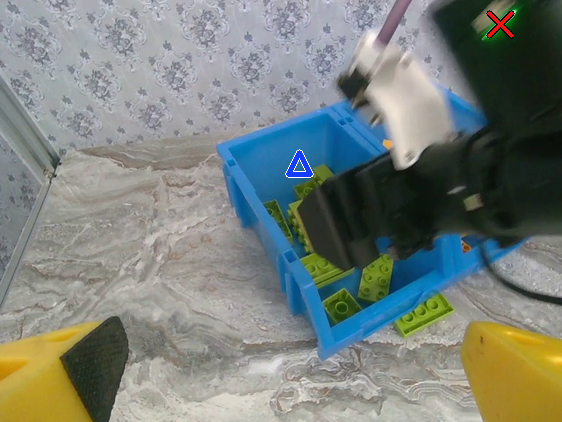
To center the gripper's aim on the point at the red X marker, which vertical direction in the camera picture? To be aimed dead at the point at the red X marker, I should move in my camera view up.
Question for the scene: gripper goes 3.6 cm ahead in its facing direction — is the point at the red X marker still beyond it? yes
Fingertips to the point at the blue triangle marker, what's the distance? Straight-line range from the fingertips to the point at the blue triangle marker: 37.8 cm.
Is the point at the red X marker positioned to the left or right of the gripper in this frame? Relative to the gripper, the point at the red X marker is on the right.
